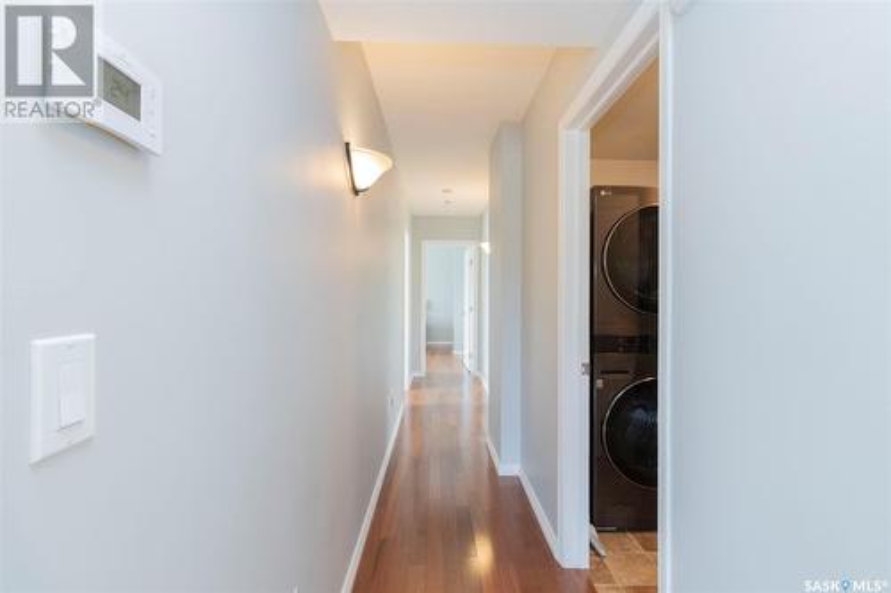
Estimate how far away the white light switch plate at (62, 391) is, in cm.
49.7
